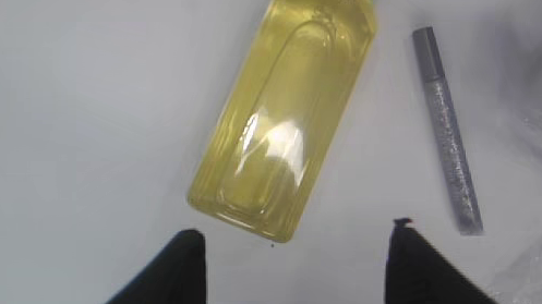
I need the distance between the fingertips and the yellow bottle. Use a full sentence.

The gap from the gripper tips to the yellow bottle is around 16.0 centimeters.

